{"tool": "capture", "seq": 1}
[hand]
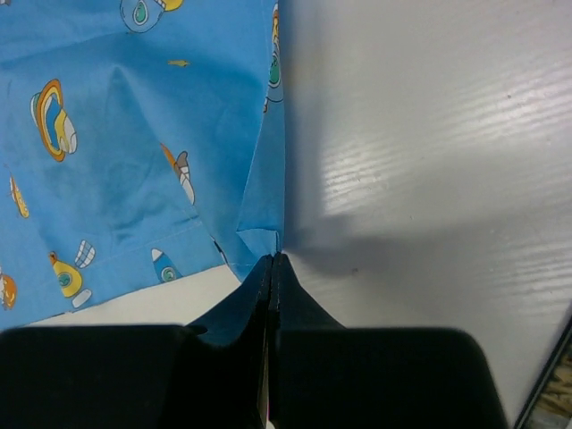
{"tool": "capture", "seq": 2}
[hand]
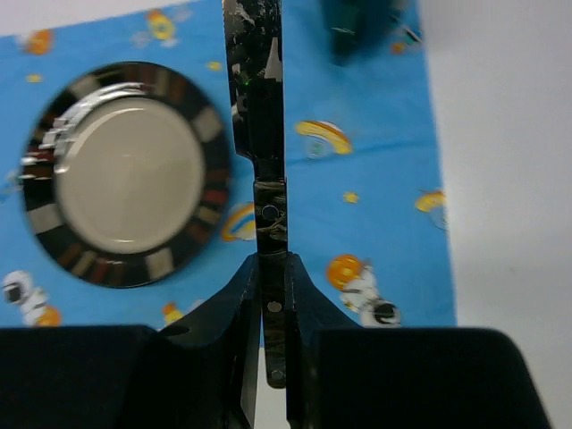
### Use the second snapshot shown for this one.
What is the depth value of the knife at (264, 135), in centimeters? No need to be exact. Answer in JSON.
{"value_cm": 12}

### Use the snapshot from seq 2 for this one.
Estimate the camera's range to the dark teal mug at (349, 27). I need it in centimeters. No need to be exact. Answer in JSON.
{"value_cm": 30}

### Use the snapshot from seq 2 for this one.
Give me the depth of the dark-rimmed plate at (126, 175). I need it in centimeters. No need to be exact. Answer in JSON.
{"value_cm": 36}

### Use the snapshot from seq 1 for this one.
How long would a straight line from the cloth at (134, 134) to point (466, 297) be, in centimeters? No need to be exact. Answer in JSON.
{"value_cm": 19}

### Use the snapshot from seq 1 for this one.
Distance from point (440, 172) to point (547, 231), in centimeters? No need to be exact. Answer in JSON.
{"value_cm": 5}

